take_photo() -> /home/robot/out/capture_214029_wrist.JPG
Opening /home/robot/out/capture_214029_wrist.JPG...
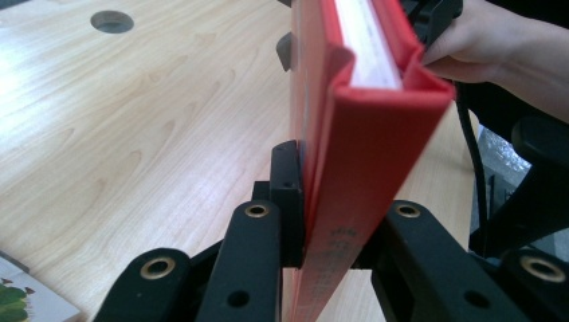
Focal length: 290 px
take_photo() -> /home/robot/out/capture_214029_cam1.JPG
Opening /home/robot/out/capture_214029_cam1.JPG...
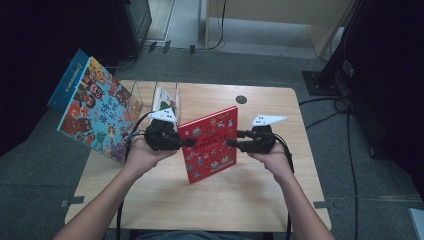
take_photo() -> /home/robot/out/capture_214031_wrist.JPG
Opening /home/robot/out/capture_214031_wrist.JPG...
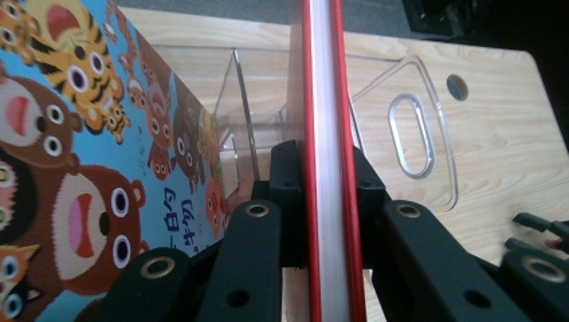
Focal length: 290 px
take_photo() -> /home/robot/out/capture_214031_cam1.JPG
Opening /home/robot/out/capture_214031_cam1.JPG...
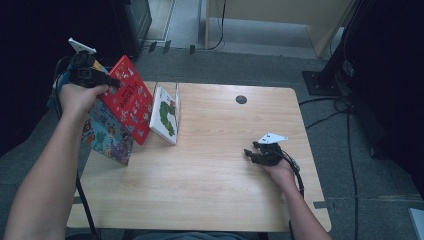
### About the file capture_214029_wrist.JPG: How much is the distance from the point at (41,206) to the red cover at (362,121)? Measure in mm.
~288 millimetres

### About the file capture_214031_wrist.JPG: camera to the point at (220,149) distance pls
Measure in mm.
~307 millimetres

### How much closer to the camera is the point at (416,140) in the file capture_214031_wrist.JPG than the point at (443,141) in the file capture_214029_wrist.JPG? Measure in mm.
115 millimetres

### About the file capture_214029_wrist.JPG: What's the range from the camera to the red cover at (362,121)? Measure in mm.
~42 millimetres

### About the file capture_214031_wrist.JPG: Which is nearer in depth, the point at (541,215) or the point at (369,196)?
the point at (369,196)

